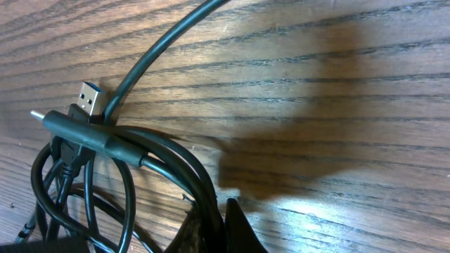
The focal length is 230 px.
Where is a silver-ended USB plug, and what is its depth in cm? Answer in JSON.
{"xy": [93, 100], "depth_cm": 10.7}
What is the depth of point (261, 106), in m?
0.089
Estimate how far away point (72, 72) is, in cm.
11.8
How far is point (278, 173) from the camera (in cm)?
9.5
